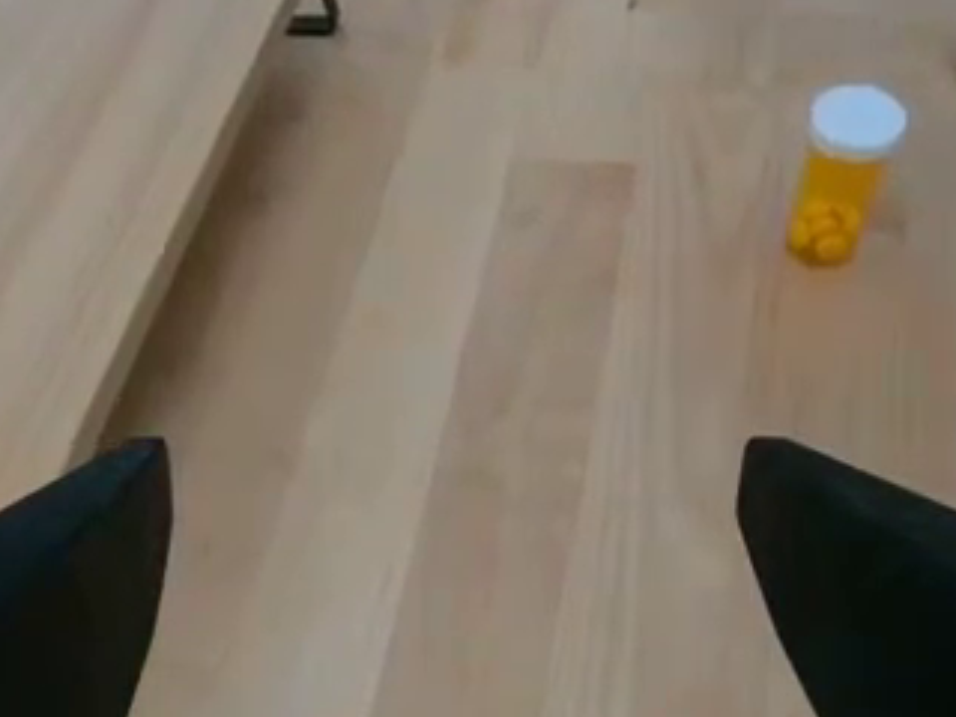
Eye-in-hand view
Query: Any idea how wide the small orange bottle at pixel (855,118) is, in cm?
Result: 2.3 centimetres
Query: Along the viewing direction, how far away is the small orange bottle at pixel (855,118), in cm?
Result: 28.5 centimetres
